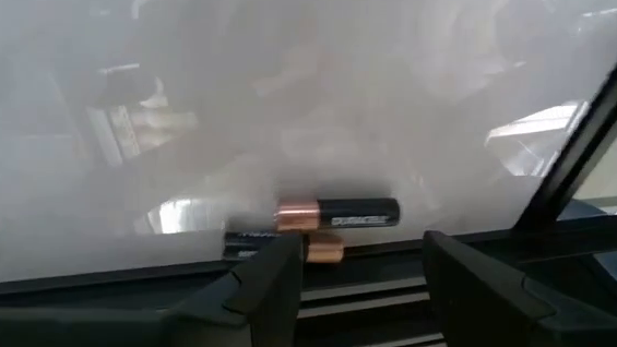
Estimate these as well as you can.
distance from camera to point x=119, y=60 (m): 0.09
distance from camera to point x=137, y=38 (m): 0.09
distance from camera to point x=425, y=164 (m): 0.13
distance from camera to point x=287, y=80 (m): 0.10
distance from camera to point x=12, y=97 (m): 0.09
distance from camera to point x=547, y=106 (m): 0.12
